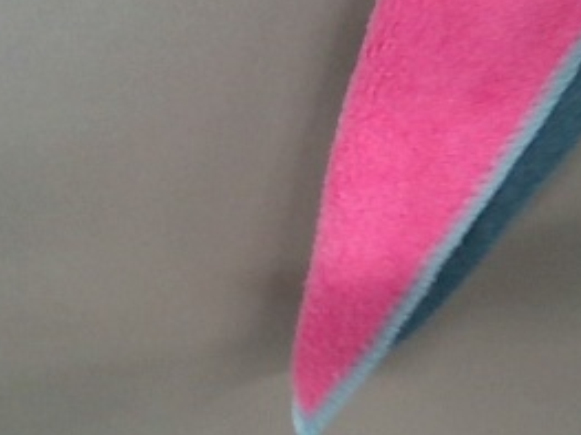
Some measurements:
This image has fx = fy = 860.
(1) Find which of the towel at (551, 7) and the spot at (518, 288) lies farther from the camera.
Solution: From the camera's viewpoint, the farther of the towel at (551, 7) and the spot at (518, 288) is the spot at (518, 288).
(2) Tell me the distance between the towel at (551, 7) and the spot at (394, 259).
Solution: The distance of the towel at (551, 7) from the spot at (394, 259) is about 3.2 inches.
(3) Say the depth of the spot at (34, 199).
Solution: The spot at (34, 199) lies at roughly 10.8 inches from the camera.
